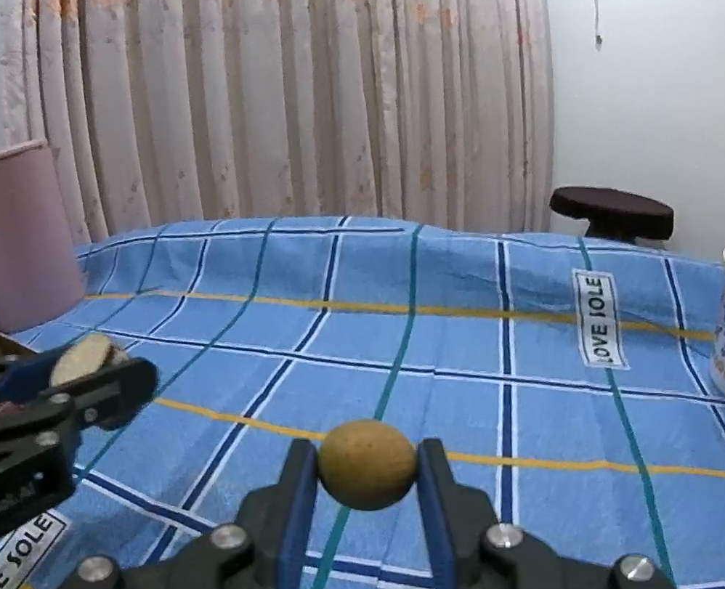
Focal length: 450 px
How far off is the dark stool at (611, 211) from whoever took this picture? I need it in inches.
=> about 68.2 inches
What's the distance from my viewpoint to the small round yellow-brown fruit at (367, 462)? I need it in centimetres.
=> about 10.5 centimetres
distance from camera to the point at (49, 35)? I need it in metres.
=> about 0.737 metres
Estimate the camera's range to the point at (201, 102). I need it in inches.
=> about 44.0 inches
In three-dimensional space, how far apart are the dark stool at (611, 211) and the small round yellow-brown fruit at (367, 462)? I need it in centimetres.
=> about 200.9 centimetres
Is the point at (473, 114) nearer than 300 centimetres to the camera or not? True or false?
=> true
